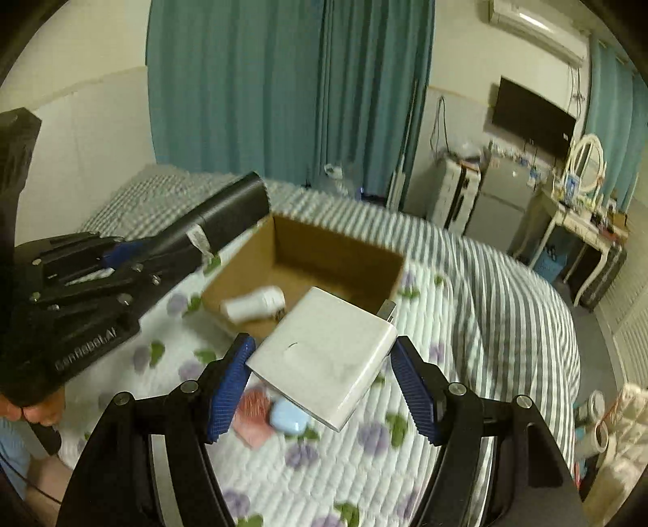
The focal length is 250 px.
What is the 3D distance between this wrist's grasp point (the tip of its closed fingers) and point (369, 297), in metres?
0.301

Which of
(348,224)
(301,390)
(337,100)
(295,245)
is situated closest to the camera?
(301,390)

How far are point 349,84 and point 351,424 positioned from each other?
2326 mm

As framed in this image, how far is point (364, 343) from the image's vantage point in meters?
0.100

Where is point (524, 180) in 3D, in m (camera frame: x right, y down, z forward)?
(1.393, -0.638, 1.233)

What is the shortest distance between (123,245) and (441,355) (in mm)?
400

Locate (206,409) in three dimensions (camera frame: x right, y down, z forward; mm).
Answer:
(-37, 43, 64)

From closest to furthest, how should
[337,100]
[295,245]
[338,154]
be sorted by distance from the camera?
[295,245] → [337,100] → [338,154]

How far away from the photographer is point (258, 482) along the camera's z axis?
0.221 meters

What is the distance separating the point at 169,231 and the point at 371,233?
459 millimetres

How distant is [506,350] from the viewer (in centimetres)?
28.6

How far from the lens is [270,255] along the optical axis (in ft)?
1.438

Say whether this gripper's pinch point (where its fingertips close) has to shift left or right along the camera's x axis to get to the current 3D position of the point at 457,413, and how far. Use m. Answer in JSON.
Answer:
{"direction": "right", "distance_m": 0.040}

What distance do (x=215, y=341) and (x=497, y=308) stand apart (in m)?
0.474

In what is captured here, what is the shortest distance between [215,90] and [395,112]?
4.824 feet

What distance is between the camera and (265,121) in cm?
139.5

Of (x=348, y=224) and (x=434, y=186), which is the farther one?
(x=434, y=186)

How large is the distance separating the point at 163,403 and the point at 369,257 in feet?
1.119

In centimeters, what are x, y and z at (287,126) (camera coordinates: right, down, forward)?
(-27.7, -110.5, 165.0)

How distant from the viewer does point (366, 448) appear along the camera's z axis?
10.09 inches

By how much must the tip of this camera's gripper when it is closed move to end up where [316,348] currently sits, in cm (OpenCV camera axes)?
(-0.4, -0.5, -3.0)

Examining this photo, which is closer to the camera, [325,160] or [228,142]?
[228,142]

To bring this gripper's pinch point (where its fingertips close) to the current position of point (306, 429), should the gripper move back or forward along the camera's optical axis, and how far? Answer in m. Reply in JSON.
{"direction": "forward", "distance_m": 0.156}

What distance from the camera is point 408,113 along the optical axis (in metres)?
1.712

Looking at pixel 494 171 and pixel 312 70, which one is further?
pixel 312 70

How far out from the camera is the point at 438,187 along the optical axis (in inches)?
63.27

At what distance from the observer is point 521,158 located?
4.034 ft
